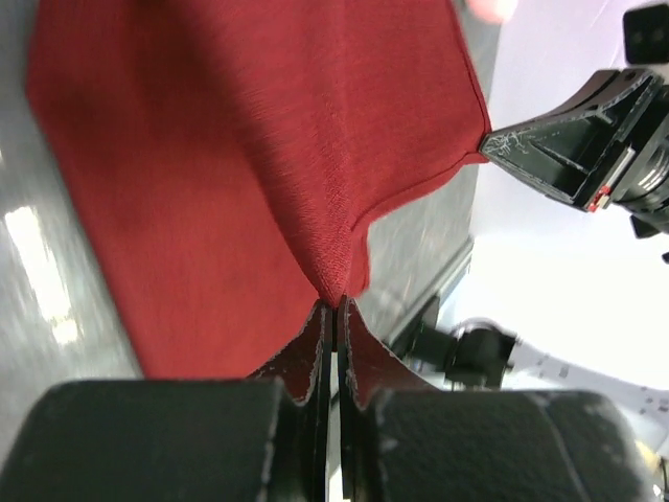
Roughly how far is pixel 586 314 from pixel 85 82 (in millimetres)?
855

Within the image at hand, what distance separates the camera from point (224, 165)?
0.233 metres

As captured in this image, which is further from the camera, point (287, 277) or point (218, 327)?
point (287, 277)

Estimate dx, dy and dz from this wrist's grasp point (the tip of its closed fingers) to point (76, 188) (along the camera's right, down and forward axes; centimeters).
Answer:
(-11.1, -4.6, 2.3)

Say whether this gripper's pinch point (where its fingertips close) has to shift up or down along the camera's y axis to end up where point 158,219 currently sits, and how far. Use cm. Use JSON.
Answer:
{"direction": "up", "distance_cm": 3.6}

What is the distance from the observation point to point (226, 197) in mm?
242

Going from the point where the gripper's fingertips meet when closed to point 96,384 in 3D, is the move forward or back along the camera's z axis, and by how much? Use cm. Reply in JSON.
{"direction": "back", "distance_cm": 11.6}

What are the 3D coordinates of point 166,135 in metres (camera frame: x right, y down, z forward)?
(-0.085, -0.057, 0.198)

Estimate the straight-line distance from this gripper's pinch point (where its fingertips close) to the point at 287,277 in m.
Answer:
0.177

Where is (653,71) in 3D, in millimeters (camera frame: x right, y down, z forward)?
(219, -126, 283)

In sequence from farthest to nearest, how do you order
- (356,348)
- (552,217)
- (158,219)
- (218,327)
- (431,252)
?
(552,217)
(431,252)
(218,327)
(158,219)
(356,348)

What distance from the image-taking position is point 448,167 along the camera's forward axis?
27.2 cm

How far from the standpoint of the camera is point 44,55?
0.150m

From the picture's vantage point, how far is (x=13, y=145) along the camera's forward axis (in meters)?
0.151

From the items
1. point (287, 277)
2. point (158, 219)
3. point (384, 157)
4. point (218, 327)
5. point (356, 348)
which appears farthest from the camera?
point (287, 277)

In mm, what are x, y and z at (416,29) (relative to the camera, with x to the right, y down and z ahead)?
(48, -140, 255)

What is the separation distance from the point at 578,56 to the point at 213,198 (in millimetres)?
639

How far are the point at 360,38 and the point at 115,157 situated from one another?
14.4cm

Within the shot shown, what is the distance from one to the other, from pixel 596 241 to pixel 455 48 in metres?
0.583

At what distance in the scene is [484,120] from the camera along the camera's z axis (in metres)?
0.290

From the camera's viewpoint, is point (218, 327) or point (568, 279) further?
point (568, 279)

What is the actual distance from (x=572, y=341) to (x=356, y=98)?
2.568 ft

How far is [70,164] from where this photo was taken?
6.59 inches

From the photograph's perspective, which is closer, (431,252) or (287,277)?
(287,277)

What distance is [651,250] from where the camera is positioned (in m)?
0.666

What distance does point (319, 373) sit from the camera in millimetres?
83
